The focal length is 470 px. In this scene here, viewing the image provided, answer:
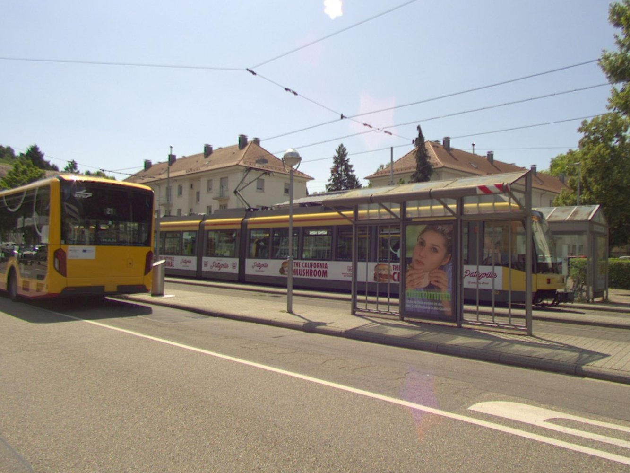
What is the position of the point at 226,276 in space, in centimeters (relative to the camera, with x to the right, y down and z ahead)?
(-399, 178, 2149)

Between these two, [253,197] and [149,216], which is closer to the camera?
[149,216]

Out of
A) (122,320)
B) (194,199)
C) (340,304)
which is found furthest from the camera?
(194,199)

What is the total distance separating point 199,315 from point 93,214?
3600 mm

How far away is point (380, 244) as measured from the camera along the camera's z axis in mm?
10135

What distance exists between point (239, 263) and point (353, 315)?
36.5 ft

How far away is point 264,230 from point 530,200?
13.5 meters

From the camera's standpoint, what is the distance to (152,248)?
13127 millimetres

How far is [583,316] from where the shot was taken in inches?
476

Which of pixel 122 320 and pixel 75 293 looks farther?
pixel 75 293

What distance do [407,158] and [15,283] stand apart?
4587 cm

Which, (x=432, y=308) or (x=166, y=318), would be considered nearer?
(x=432, y=308)

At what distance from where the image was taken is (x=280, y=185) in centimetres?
5449

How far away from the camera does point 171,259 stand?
25.1 metres

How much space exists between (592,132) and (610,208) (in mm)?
7415

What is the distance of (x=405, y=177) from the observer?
167 feet

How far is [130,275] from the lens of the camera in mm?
12553

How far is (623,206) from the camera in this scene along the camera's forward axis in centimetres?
3847

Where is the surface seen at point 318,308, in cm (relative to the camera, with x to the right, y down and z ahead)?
(11, 197, 1340)

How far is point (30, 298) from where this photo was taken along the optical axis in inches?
488

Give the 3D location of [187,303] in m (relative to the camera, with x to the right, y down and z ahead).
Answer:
(-3.56, 1.82, 13.41)

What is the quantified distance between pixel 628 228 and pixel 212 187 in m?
40.5

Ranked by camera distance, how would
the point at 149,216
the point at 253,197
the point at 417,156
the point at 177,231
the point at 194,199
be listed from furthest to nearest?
the point at 194,199 > the point at 253,197 > the point at 417,156 > the point at 177,231 > the point at 149,216
